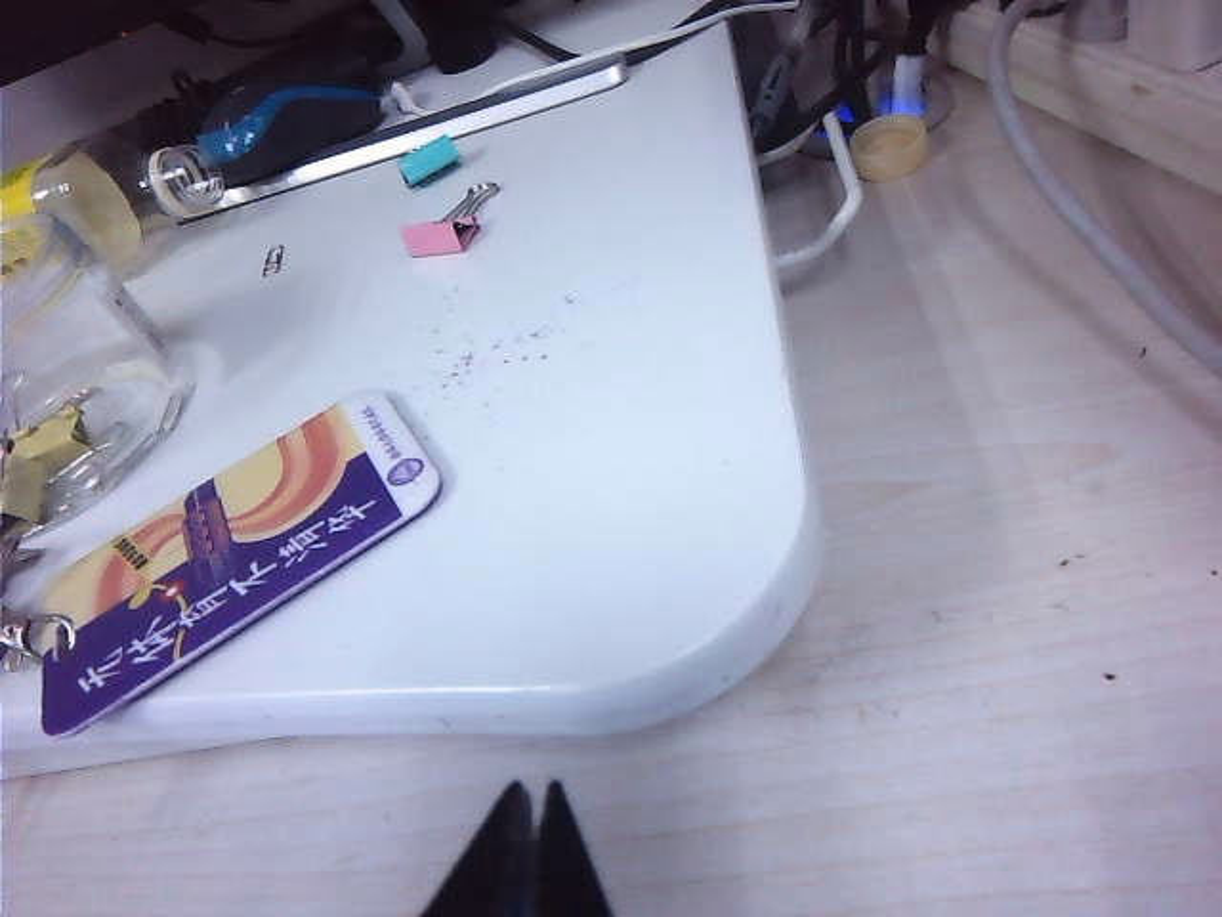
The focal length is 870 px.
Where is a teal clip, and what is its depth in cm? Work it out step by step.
Location: (430, 161)
Endpoints: (401, 175), (457, 147)
Span in the image = √((457 − 401)² + (175 − 147)²) = 63 px
True span ≈ 2.8 cm
Depth = focal length × true span ÷ span in the image = 870 × 2.8 ÷ 63 = 38.7 cm
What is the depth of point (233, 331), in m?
0.344
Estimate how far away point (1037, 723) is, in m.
0.196
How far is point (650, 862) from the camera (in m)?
0.202
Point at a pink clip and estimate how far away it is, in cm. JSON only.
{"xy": [442, 234], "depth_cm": 32.7}
